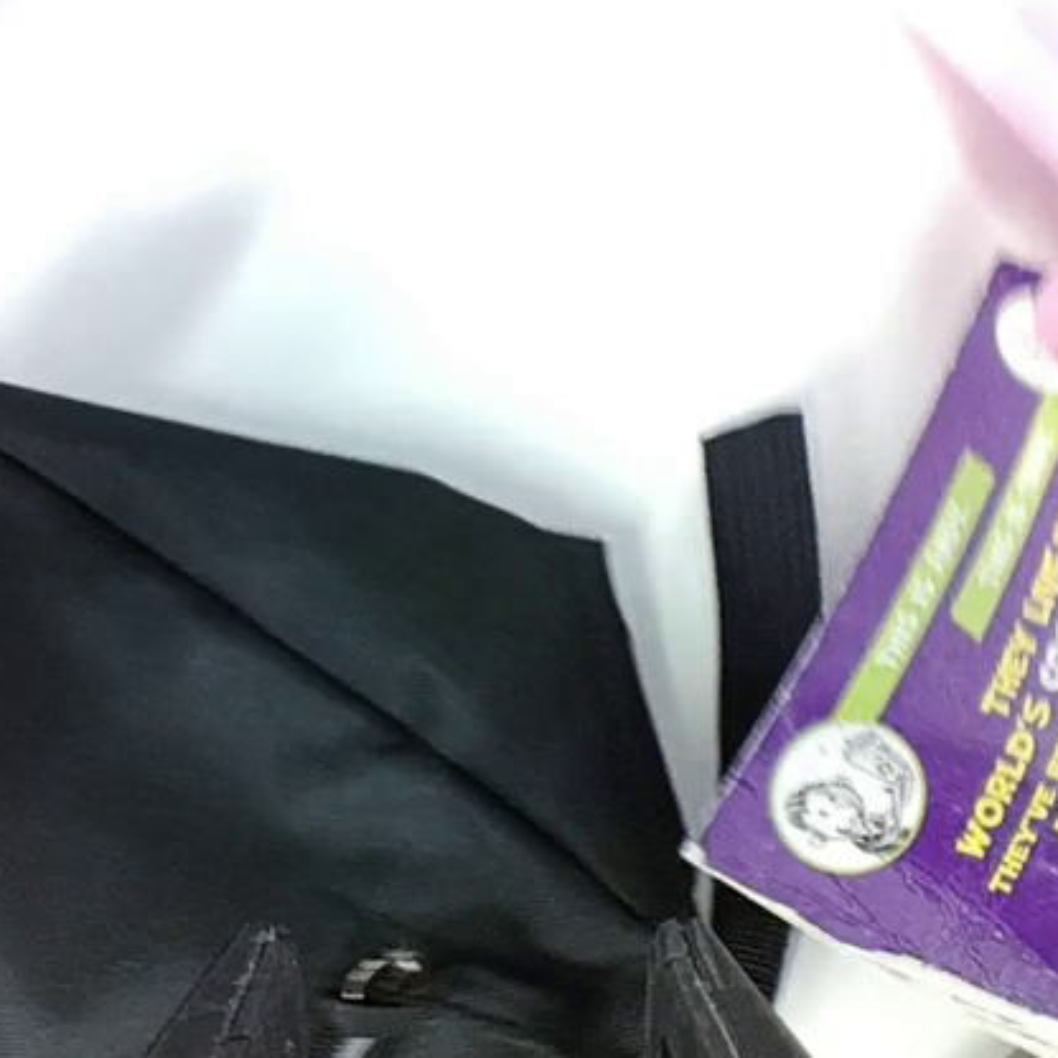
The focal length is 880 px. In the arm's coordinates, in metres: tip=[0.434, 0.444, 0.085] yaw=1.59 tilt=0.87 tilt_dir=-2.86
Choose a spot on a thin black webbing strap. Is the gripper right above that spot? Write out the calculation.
Thin black webbing strap: pixel (759, 492)
Where the gripper would land: (601, 916)
Offset right in the picture ≈ 0.034 m
Offset up in the picture ≈ 0.084 m
Picture right, in the arm's axes = (cos(yaw), sin(yaw)) = (cos(1.59), sin(1.59)) = (-0.019, 1.000)
Picture up, in the arm's axes = (-sin(yaw), cos(yaw)) = (-1.000, -0.019)
Move = offset right × picture right + offset up × picture up = 0.034 × (-0.019, 1.000) + 0.084 × (-1.000, -0.019) = (-0.085, 0.032) m
New position = tip + move = (0.434, 0.444) + (-0.085, 0.032) = (0.349, 0.476) m
Length of the move = √((-0.085)² + 0.032²) = 0.091 m
Lined up (within 0.02 m)? 0.091 ≥ 0.02, so no
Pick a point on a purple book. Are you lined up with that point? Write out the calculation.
Purple book: pixel (1031, 771)
Where the gripper would land: (601, 916)
Offset right in the picture ≈ 0.070 m
Offset up in the picture ≈ 0.018 m
Picture right, in the arm's axes = (cos(yaw), sin(yaw)) = (cos(1.59), sin(1.59)) = (-0.019, 1.000)
Picture up, in the arm's axes = (-sin(yaw), cos(yaw)) = (-1.000, -0.019)
Move = offset right × picture right + offset up × picture up = 0.070 × (-0.019, 1.000) + 0.018 × (-1.000, -0.019) = (-0.019, 0.070) m
New position = tip + move = (0.434, 0.444) + (-0.019, 0.070) = (0.415, 0.514) m
Length of the move = √((-0.019)² + 0.070²) = 0.073 m
Lined up (within 0.02 m)? 0.073 ≥ 0.02, so no
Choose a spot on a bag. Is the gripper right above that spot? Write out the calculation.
Bag: pixel (87, 693)
Where the gripper would land: (601, 916)
Offset right in the picture ≈ -0.107 m
Offset up in the picture ≈ 0.042 m
Picture right, in the arm's axes = (cos(yaw), sin(yaw)) = (cos(1.59), sin(1.59)) = (-0.019, 1.000)
Picture up, in the arm's axes = (-sin(yaw), cos(yaw)) = (-1.000, -0.019)
Move = offset right × picture right + offset up × picture up = -0.107 × (-0.019, 1.000) + 0.042 × (-1.000, -0.019) = (-0.040, -0.108) m
New position = tip + move = (0.434, 0.444) + (-0.040, -0.108) = (0.394, 0.336) m
Length of the move = √((-0.040)² + (-0.108)²) = 0.115 m
Lined up (within 0.02 m)? 0.115 ≥ 0.02, so no
